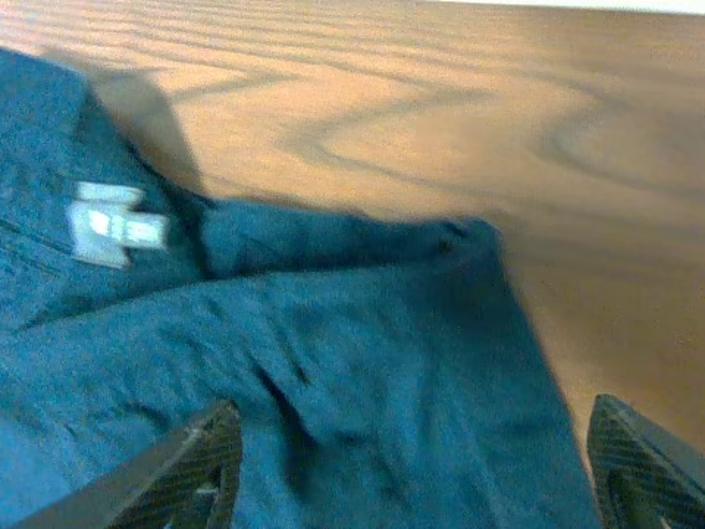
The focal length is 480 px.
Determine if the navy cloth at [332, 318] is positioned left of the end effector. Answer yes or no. yes
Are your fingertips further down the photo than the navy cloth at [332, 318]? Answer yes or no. Yes.
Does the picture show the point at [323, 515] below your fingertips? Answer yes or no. Yes.
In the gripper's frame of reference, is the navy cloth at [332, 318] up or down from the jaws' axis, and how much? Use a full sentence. The up/down move of the end effector in its own frame that lines it up with the navy cloth at [332, 318] is 4.1 cm down.
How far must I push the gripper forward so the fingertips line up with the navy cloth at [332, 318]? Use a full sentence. Measured along the approach axis, the fingertips are short of the navy cloth at [332, 318] by 11.3 cm.
